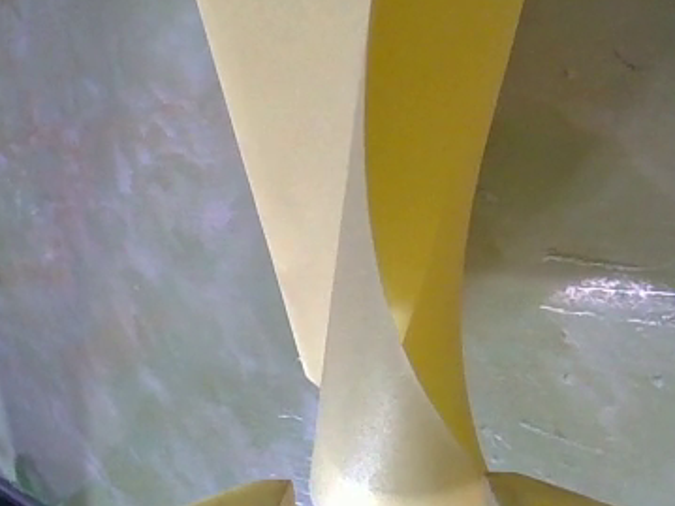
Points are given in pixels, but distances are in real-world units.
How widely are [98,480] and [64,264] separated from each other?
12.4cm

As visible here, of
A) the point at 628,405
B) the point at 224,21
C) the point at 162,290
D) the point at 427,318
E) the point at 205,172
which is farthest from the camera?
the point at 162,290

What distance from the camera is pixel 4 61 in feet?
0.742

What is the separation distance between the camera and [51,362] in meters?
0.310

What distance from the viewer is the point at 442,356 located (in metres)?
0.098

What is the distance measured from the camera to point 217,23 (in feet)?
0.498

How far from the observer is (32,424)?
0.367m

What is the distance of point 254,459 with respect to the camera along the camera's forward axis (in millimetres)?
222

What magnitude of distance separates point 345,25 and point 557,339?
67 mm

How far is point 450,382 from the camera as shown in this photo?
0.098m

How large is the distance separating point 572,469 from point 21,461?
1.185 ft

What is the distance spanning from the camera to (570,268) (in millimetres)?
118

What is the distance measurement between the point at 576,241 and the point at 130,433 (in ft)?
0.707

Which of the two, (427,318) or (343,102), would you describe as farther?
(343,102)

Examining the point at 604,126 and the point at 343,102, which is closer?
the point at 604,126

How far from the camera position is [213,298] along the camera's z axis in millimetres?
200

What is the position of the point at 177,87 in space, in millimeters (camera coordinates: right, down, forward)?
(-37, -39, 171)

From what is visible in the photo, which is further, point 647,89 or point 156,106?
point 156,106

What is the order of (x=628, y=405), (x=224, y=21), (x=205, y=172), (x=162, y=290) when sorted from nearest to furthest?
(x=628, y=405)
(x=224, y=21)
(x=205, y=172)
(x=162, y=290)

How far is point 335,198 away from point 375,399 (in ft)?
0.188

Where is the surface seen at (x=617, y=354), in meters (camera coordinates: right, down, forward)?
(0.046, 0.017, 0.119)

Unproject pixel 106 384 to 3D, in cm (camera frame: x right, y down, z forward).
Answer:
(-8.6, 4.9, 27.9)

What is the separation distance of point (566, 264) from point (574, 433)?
0.113ft
